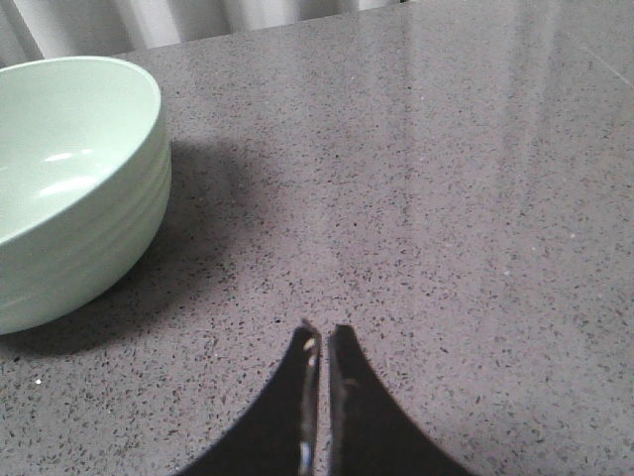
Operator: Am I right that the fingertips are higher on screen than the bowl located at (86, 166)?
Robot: no
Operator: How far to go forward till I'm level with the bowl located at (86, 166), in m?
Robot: about 0.255 m
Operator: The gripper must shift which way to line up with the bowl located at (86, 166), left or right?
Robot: left
